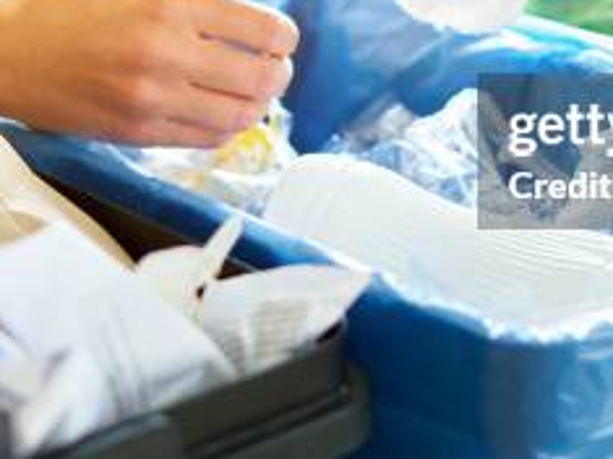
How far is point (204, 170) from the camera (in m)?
0.839
